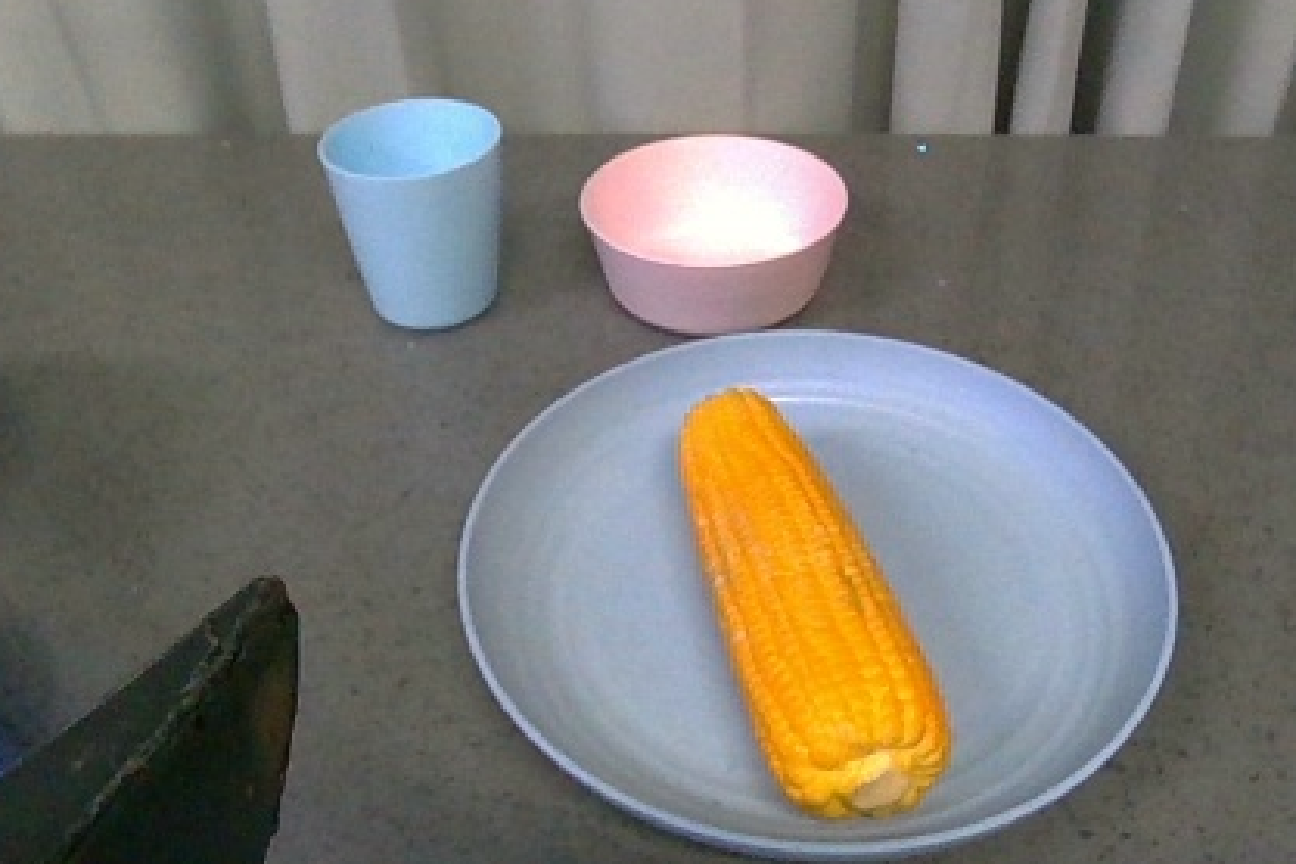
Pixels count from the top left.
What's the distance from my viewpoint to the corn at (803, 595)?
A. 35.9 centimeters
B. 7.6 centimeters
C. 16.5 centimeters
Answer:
A.
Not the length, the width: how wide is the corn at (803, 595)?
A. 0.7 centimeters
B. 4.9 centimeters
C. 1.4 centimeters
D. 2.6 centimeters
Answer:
B.
